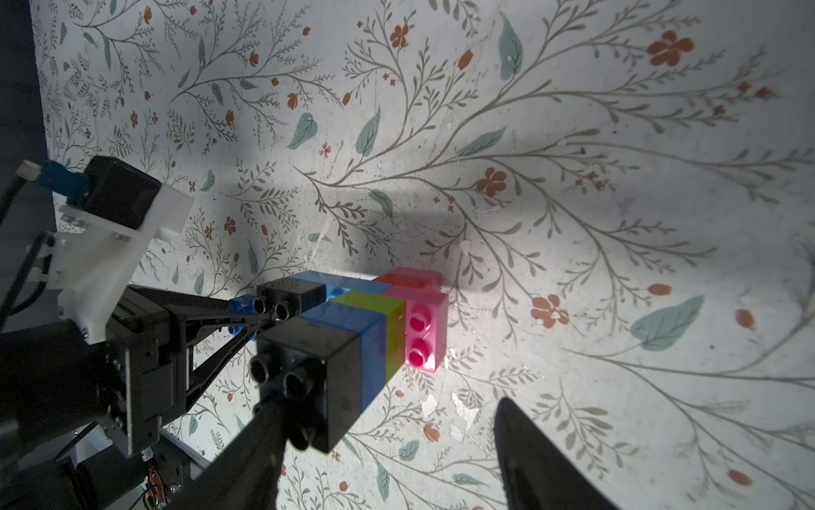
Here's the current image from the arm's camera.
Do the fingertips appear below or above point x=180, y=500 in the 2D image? above
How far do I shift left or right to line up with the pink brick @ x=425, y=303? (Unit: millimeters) right: 13 mm
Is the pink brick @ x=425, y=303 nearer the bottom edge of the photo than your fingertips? no
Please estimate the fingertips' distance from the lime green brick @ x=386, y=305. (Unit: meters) 0.043 m
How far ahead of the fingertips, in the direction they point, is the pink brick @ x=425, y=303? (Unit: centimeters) 4.6 cm
